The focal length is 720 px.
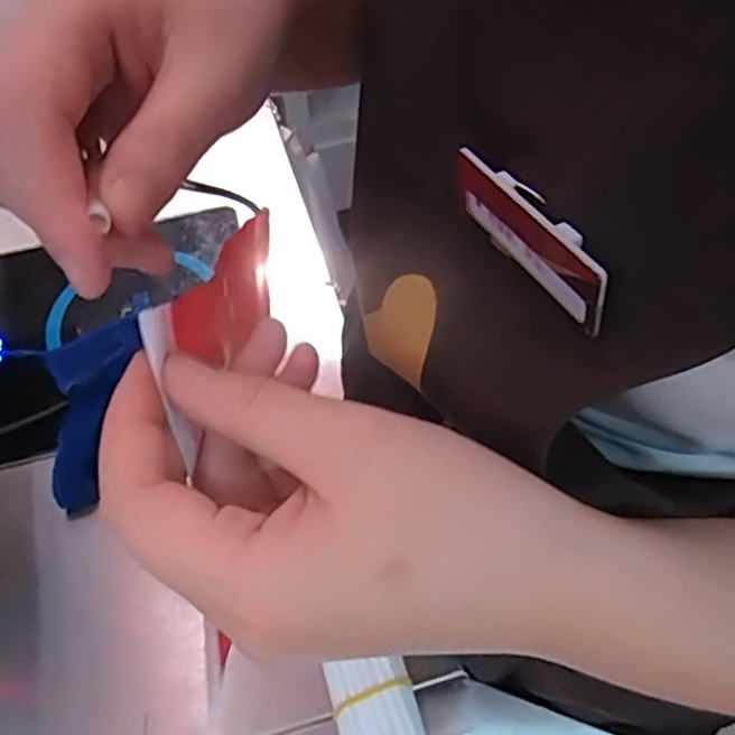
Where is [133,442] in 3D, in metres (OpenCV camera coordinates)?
(-0.055, 0.017, 0.168)

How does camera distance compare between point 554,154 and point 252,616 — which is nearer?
point 252,616

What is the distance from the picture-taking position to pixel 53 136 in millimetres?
163

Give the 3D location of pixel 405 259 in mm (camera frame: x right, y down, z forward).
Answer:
(14, -41, 271)

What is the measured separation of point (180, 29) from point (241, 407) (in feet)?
0.338

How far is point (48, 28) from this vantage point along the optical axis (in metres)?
0.174

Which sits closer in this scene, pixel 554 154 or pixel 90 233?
pixel 90 233

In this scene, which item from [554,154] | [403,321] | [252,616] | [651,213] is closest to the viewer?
[252,616]

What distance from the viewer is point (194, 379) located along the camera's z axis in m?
0.180

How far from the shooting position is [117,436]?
0.170 meters

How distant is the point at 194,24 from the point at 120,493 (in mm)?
126

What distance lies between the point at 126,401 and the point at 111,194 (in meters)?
0.050

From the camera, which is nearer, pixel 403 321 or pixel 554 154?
pixel 554 154

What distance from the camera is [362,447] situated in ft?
0.546

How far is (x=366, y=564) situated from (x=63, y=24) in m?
0.147

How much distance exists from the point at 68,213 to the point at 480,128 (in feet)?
0.452

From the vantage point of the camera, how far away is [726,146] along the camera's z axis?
0.164m

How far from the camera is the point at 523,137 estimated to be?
0.223 m

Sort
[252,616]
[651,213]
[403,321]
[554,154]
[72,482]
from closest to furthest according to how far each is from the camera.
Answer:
[252,616] < [651,213] < [554,154] < [403,321] < [72,482]

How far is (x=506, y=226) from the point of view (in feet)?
0.715

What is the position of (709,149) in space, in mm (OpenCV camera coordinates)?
(80, -51, 168)

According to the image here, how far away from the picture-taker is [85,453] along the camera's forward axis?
0.472m
